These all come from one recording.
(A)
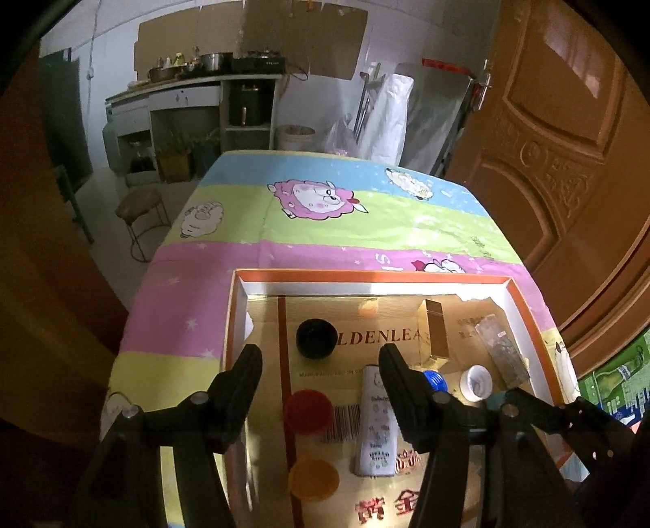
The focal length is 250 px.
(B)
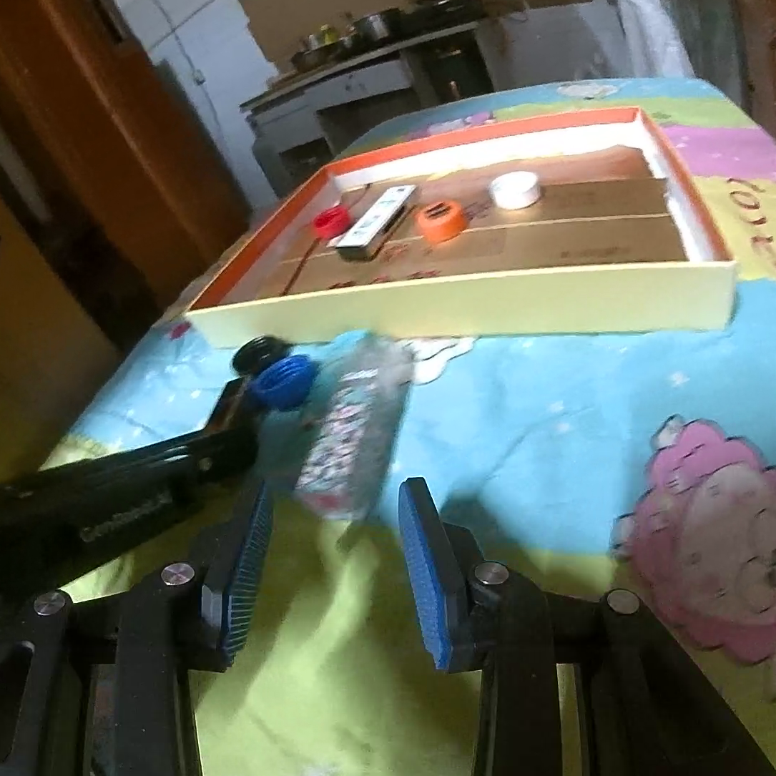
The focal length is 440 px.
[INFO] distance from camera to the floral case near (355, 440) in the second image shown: 16 centimeters
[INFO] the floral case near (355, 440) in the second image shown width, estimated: 3 centimeters
